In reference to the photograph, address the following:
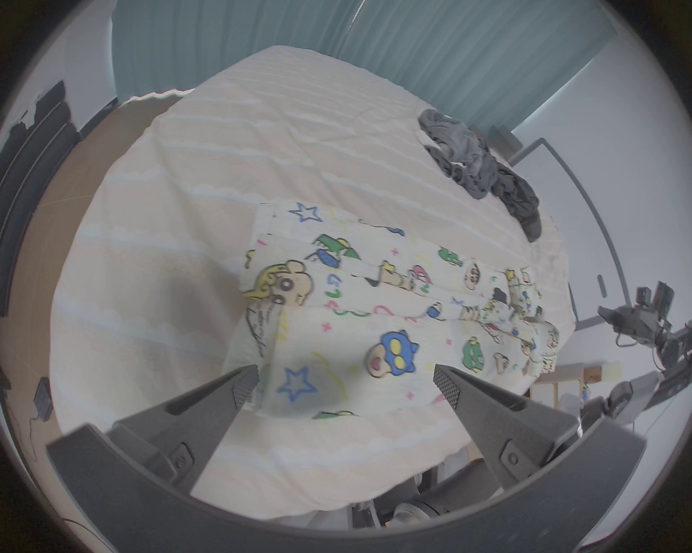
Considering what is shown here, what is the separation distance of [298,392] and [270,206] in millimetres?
153

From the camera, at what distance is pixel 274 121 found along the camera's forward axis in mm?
232

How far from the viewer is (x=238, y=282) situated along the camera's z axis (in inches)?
5.50

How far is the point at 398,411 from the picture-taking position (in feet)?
0.475

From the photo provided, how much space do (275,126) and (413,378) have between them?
14.60 inches

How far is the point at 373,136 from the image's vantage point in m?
0.322

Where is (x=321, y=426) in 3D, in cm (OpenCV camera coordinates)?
(-1.9, 11.5, 11.9)

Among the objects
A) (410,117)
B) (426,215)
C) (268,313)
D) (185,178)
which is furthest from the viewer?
(410,117)

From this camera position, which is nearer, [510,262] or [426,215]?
[426,215]

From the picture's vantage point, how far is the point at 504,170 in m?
0.505

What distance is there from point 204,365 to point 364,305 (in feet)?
0.423

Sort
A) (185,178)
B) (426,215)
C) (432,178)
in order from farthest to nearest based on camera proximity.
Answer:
(432,178) > (426,215) > (185,178)

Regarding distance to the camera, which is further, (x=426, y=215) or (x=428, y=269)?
(x=426, y=215)

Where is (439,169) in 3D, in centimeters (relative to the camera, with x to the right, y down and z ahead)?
(22.9, -26.1, 38.7)

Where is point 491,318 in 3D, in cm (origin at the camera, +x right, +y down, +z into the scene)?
(19.8, 5.7, 21.0)

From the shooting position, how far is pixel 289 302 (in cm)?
12.1

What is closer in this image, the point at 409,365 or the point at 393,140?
the point at 409,365

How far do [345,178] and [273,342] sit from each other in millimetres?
221

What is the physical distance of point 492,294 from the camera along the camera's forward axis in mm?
269

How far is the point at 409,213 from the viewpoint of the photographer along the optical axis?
0.261 meters

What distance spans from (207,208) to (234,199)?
2.9cm

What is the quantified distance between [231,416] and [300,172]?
0.790 ft

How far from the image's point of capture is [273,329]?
114 millimetres
